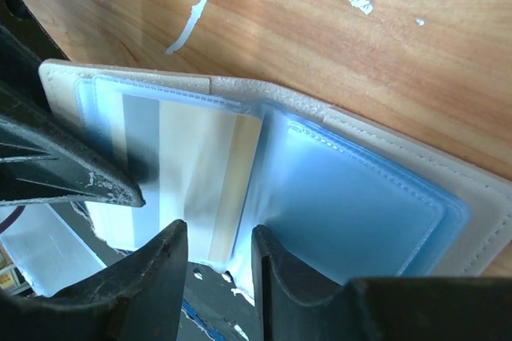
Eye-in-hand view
Of the two upright gridlines in a rule-of-thirds overlay, which one, left or right, is closer to the card holder at (x=502, y=207)?
Answer:
right
Turned upside down by a half turn, would the image show the card holder at (x=502, y=207) in its left half?
Answer:
yes
